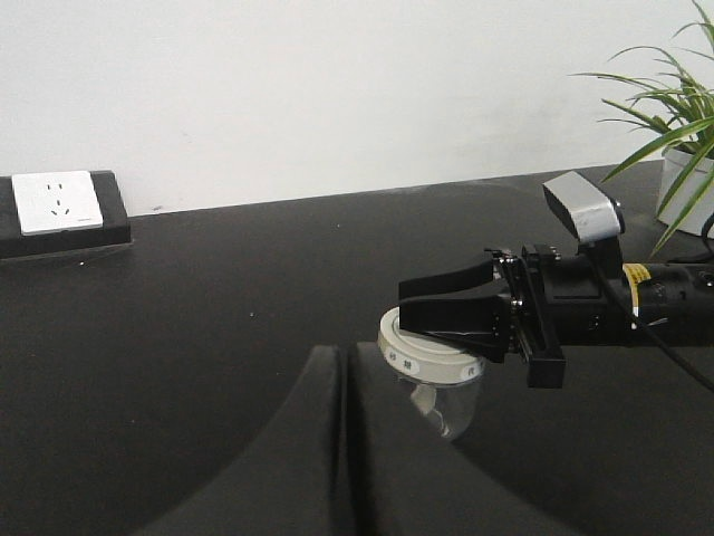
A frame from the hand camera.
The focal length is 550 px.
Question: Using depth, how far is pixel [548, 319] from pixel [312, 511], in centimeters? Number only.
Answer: 30.1

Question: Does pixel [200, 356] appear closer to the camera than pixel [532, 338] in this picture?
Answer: No

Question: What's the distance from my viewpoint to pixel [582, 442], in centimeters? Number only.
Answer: 42.7

